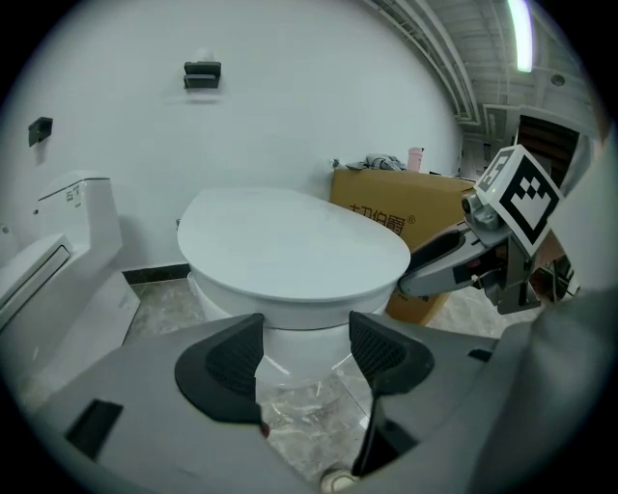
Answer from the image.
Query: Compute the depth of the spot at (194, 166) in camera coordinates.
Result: 0.55 m
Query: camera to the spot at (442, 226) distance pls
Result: 0.40 m
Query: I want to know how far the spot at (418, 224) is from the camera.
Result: 0.49 m
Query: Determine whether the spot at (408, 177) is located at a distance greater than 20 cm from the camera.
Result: yes
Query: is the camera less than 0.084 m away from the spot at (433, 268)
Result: no
